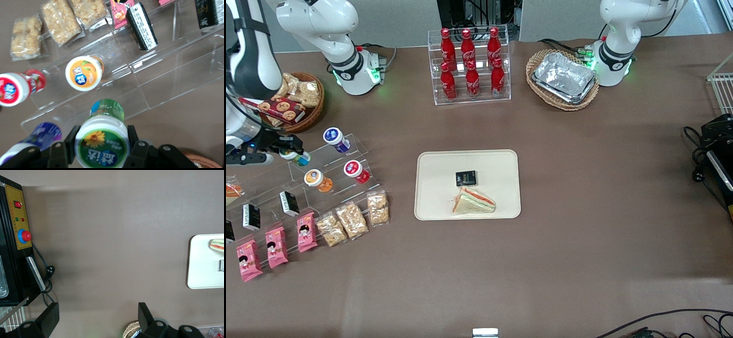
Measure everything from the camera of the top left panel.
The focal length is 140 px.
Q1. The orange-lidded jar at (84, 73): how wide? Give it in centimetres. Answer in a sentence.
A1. To fit around the orange-lidded jar at (84, 73), the fingers should spread 5.8 cm.

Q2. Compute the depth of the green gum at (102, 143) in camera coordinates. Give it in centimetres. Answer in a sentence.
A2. Looking through the camera, the green gum at (102, 143) is about 12.4 cm away.

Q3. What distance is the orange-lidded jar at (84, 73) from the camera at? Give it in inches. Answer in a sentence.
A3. Along the camera's viewing axis, the orange-lidded jar at (84, 73) is 8.1 in out.

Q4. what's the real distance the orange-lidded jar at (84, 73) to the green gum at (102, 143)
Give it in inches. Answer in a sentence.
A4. The distance from the orange-lidded jar at (84, 73) to the green gum at (102, 143) is 4.5 in.

